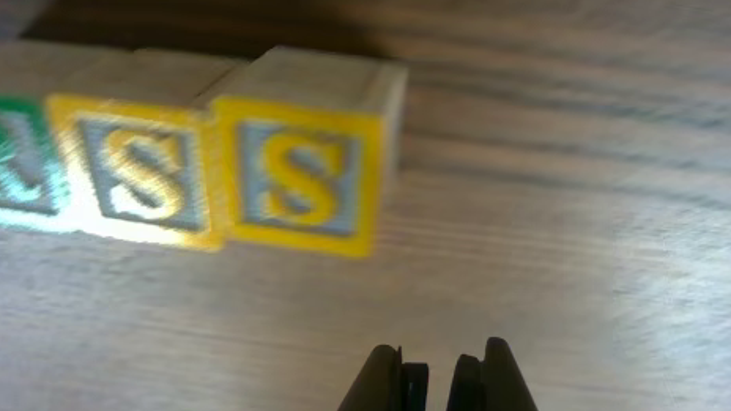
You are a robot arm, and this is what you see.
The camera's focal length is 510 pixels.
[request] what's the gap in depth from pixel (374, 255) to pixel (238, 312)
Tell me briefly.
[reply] Around 21 mm deeper.
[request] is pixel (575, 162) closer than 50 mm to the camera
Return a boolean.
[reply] false
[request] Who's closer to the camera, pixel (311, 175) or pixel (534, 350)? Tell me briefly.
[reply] Pixel (311, 175) is closer.
